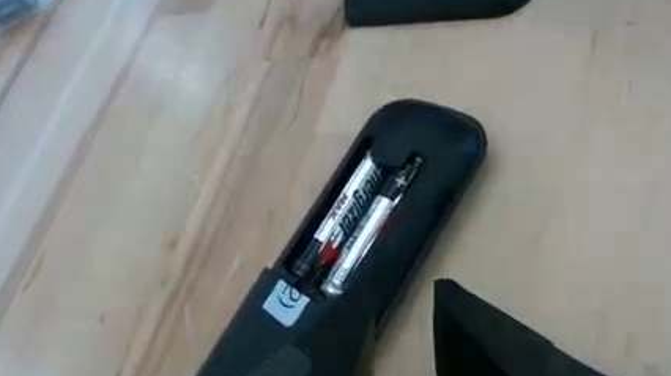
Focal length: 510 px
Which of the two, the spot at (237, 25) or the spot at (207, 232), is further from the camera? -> spot at (237, 25)
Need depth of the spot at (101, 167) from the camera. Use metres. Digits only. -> 0.248
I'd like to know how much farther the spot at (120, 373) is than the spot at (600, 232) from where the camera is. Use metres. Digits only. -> 0.053
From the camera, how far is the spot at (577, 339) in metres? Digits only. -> 0.121
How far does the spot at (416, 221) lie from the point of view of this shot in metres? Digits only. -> 0.142
